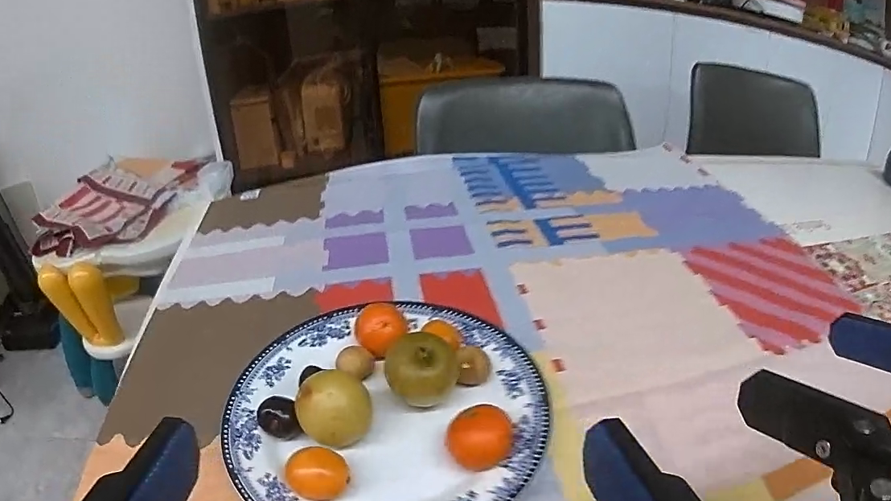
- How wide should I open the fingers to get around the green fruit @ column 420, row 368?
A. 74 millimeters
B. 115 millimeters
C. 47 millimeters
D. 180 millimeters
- C. 47 millimeters
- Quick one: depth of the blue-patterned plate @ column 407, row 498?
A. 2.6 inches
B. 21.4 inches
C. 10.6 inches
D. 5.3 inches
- C. 10.6 inches
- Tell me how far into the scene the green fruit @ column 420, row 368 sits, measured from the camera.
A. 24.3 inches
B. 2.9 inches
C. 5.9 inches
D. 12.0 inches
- D. 12.0 inches
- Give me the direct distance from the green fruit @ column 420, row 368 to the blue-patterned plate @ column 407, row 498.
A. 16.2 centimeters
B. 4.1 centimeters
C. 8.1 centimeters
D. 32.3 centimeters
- C. 8.1 centimeters
